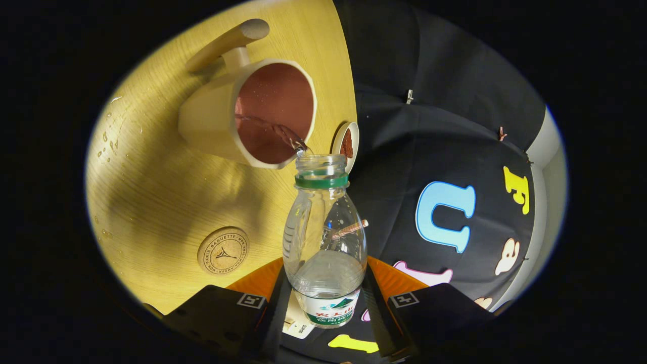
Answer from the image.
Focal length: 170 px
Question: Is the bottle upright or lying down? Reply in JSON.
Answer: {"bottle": "upright"}

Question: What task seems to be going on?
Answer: Liquid is being poured from a mug into a plastic bottle.

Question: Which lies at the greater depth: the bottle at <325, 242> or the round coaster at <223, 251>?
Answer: round coaster

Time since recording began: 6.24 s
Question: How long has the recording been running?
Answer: The recording has been running for 6.24 seconds.

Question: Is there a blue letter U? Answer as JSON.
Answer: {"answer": "yes"}

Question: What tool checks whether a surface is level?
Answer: A spirit level

